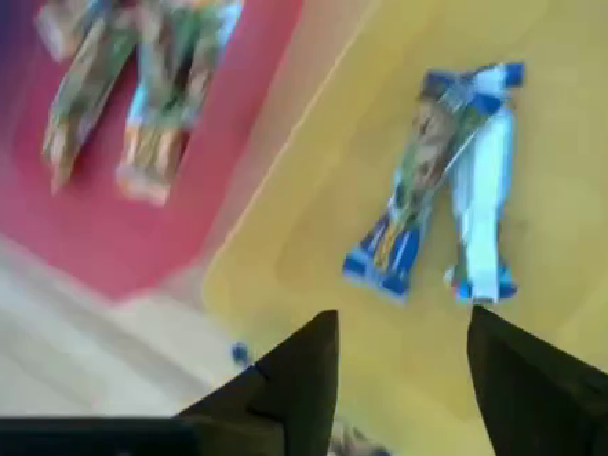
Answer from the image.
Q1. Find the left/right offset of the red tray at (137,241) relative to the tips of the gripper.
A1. 16.1 cm to the left.

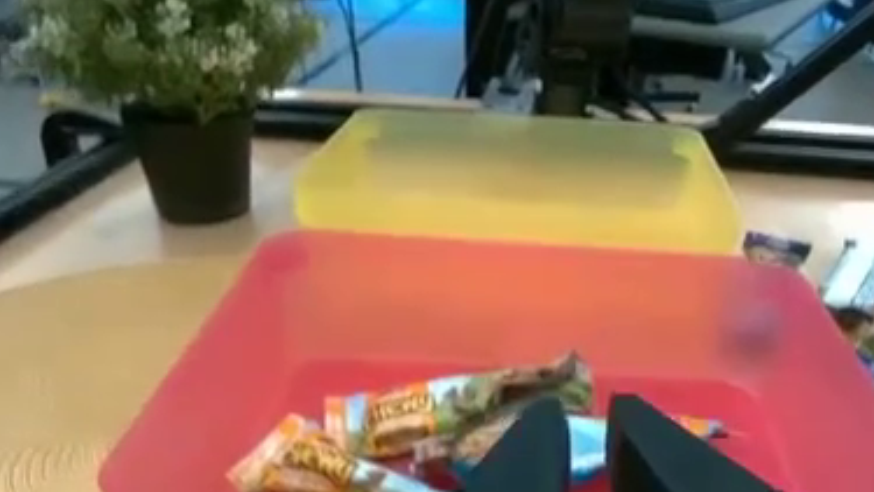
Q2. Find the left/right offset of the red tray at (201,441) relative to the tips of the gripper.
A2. 12.4 cm to the left.

